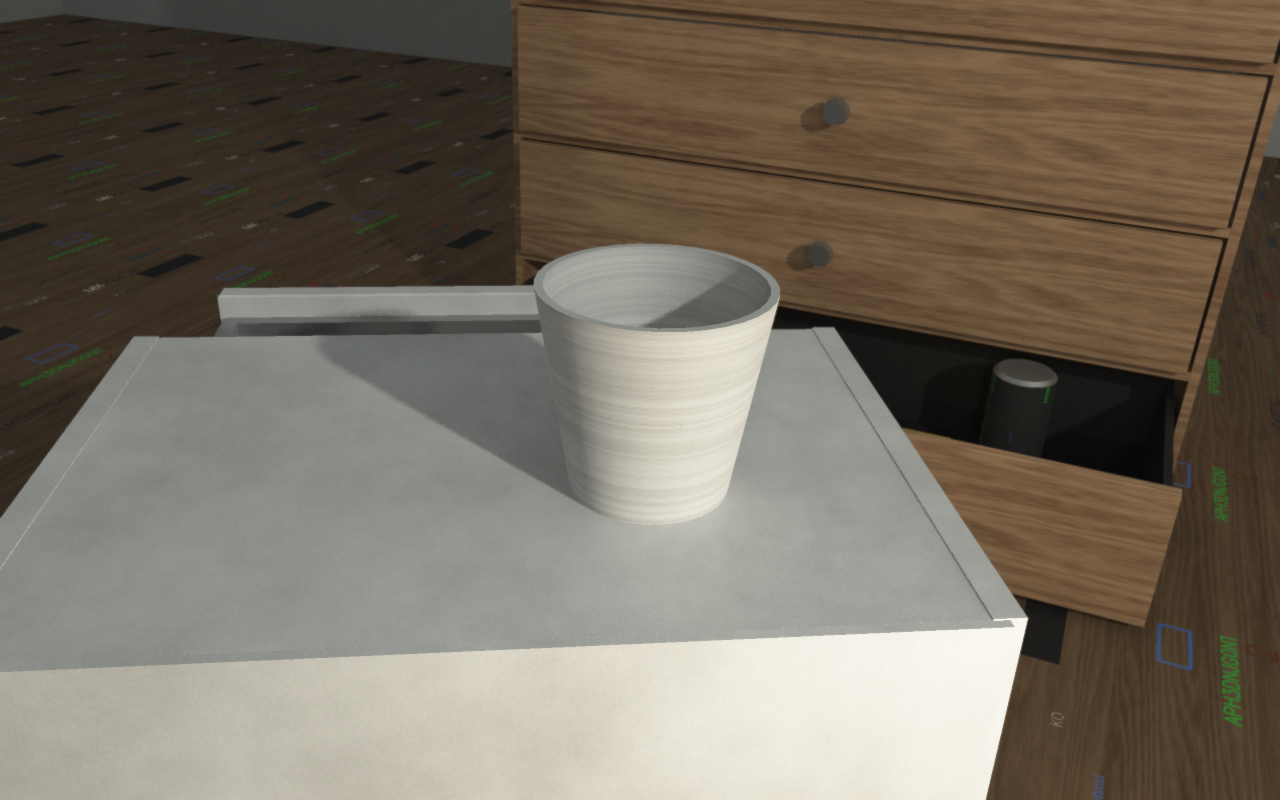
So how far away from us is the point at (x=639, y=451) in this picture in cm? About 35.8 cm.
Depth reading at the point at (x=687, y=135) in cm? About 123.5 cm.
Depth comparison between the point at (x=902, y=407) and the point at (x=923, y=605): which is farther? The point at (x=902, y=407) is further away.
